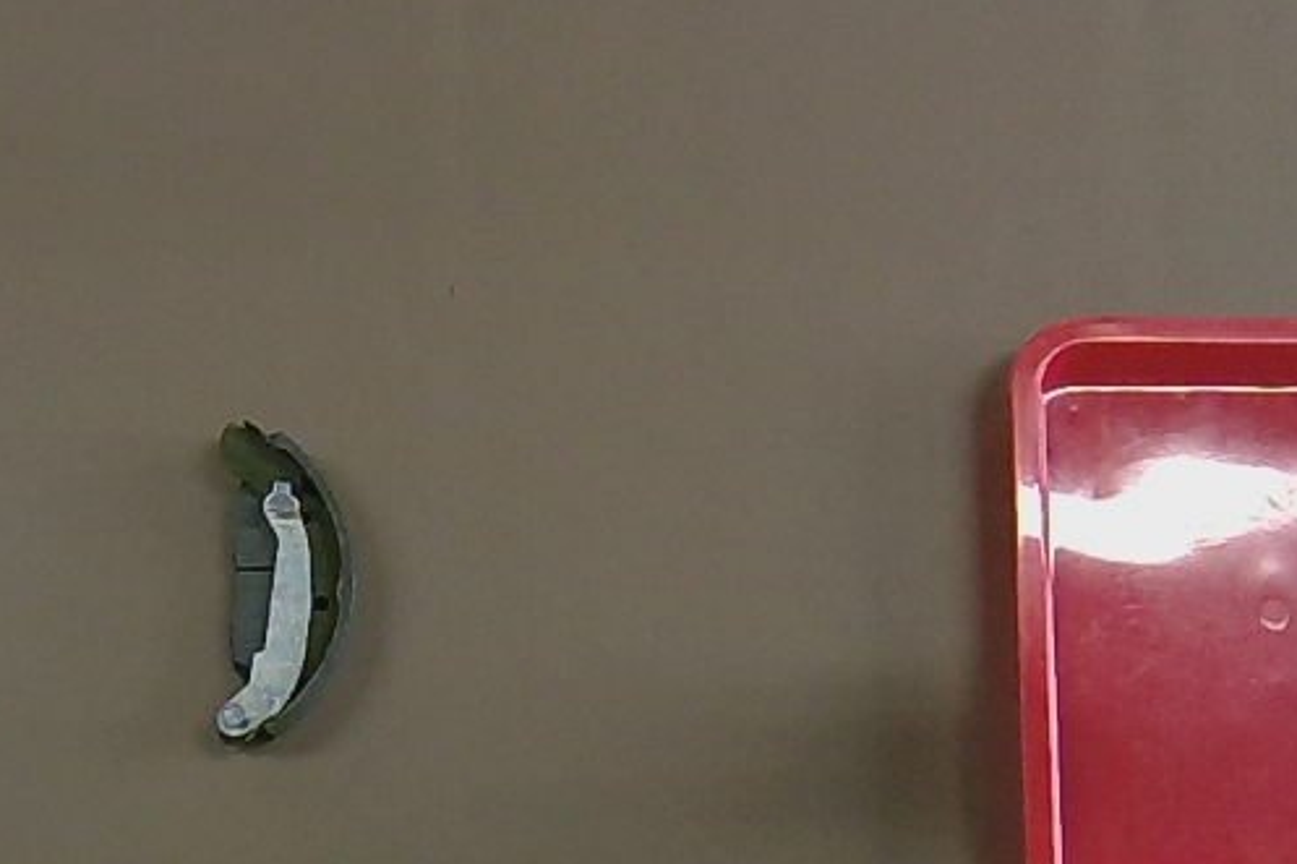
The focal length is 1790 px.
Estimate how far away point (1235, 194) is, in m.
0.883
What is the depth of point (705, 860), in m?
0.848
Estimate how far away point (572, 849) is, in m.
0.849
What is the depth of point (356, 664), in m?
0.856
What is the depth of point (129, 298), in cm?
88.1
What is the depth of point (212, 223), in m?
0.886
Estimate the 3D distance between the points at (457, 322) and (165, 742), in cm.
25.0
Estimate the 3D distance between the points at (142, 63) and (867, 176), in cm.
36.5
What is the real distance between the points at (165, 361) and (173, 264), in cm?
4.9
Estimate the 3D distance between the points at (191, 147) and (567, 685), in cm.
32.6
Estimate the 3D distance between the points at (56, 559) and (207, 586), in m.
0.075
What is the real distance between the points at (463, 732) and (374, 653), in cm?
5.7
